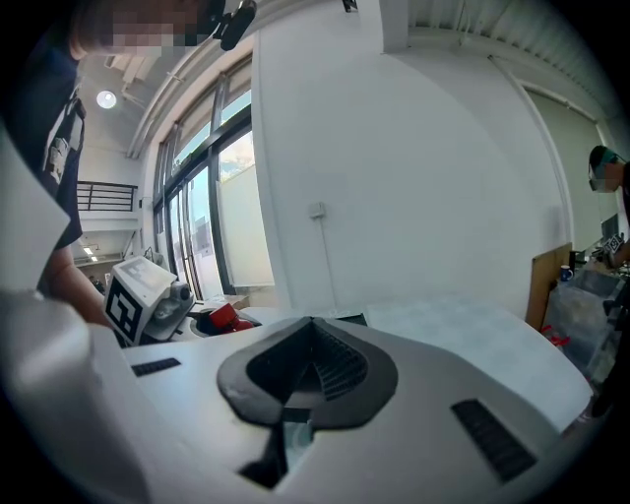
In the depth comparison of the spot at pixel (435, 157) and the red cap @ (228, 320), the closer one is the red cap @ (228, 320).
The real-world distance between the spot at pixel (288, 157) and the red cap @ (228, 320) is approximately 995 mm.
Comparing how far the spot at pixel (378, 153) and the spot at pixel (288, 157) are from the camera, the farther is the spot at pixel (288, 157).
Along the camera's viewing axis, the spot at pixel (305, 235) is 878 mm out.
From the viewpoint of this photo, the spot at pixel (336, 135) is 768 mm away.
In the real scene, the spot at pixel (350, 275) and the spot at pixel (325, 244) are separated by 225 mm, point to point.
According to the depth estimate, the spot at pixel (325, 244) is 844 mm from the camera.
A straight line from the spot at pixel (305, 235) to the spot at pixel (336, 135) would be 643 mm long.
